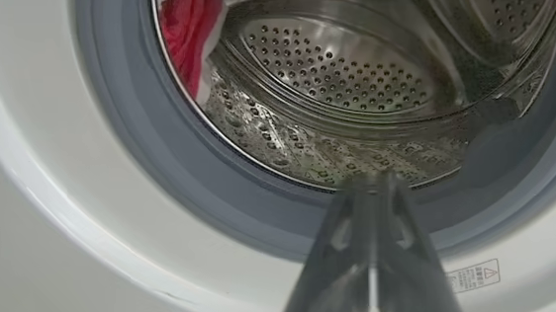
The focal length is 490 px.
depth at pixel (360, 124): 76.1 centimeters
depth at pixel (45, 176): 40.0 centimeters
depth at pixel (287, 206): 41.7 centimeters
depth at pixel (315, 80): 72.6 centimeters
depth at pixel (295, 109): 74.8 centimeters
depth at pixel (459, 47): 65.1 centimeters
